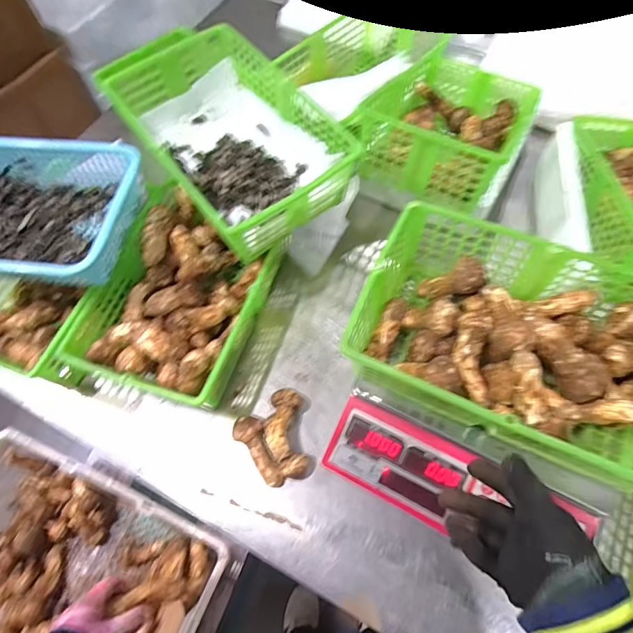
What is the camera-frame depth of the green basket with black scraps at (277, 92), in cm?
61.2
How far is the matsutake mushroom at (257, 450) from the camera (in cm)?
55.6
